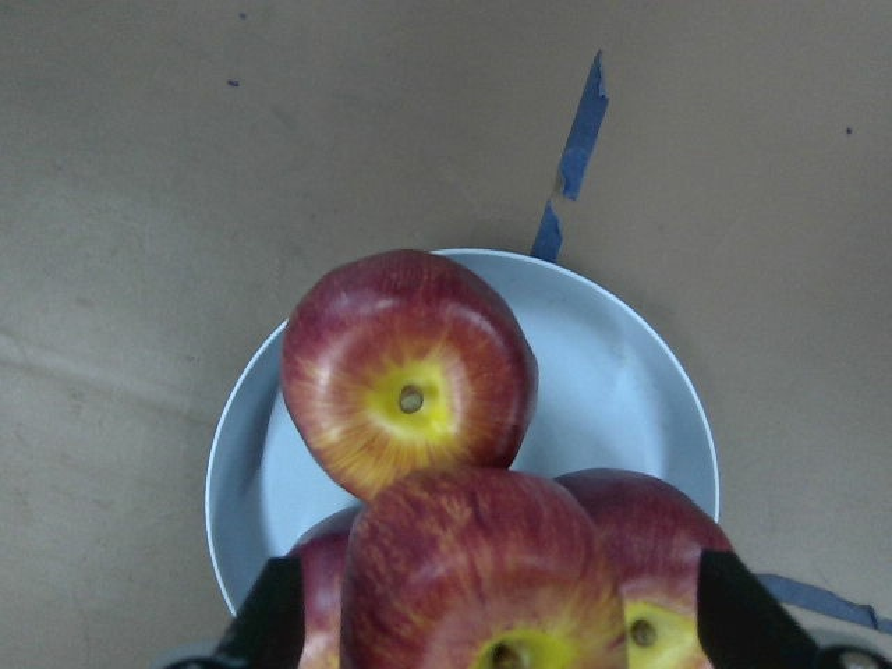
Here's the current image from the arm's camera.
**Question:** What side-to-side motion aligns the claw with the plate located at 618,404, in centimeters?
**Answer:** 5.0 centimeters right

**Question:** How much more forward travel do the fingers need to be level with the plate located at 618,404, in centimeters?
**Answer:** 8.1 centimeters

